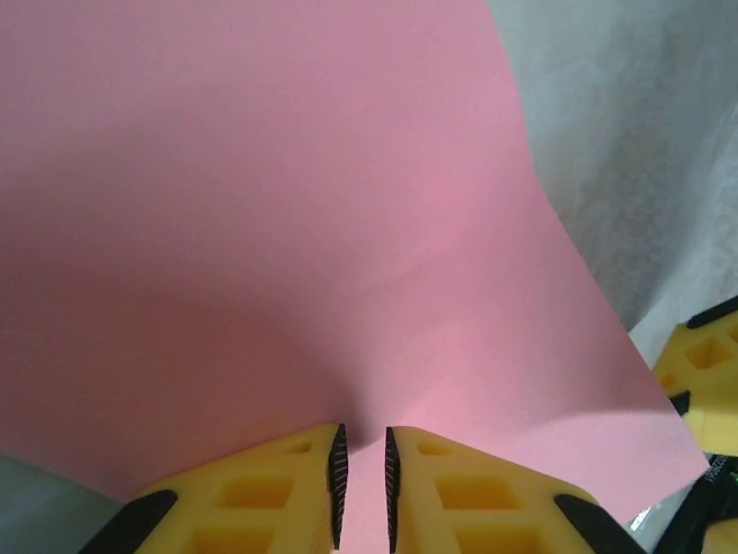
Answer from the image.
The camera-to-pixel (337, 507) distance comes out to 83 mm.
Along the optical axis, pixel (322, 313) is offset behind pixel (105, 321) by 22 mm.
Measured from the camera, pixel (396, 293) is 93 mm away.
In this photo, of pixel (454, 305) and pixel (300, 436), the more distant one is pixel (454, 305).
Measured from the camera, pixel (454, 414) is 116 mm away.
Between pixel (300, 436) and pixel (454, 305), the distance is 46 mm.
